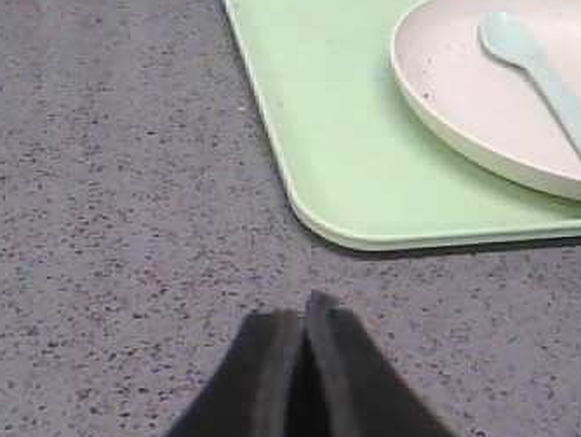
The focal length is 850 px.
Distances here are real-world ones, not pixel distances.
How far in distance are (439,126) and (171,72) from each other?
150mm

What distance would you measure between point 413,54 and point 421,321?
0.187 m

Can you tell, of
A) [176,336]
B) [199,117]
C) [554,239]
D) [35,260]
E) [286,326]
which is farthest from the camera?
[199,117]

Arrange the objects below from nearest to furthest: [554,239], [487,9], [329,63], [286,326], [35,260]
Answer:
[286,326] → [35,260] → [554,239] → [329,63] → [487,9]

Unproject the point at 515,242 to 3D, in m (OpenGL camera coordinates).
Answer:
(0.100, -0.011, -0.379)

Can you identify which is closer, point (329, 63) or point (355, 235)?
point (355, 235)

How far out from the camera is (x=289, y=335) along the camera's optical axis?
11.2 cm

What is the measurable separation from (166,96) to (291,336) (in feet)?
1.121

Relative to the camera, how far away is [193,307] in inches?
12.99

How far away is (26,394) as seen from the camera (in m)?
0.293

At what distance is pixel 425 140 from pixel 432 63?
0.229ft

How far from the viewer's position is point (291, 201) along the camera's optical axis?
0.366m

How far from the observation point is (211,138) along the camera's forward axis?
1.359 ft

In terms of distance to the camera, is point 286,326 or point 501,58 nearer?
point 286,326

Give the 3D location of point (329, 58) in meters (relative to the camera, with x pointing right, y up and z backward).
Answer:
(0.022, 0.091, -0.481)

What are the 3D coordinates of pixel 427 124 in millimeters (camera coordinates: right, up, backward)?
(67, 46, -412)

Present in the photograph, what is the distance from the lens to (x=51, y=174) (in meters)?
0.380

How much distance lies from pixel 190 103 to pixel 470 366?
7.83 inches

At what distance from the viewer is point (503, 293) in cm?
35.4

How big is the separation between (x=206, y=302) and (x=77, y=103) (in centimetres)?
14.7

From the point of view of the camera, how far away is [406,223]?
0.377 m

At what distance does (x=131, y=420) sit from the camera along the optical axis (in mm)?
289

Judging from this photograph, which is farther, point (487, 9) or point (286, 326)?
point (487, 9)
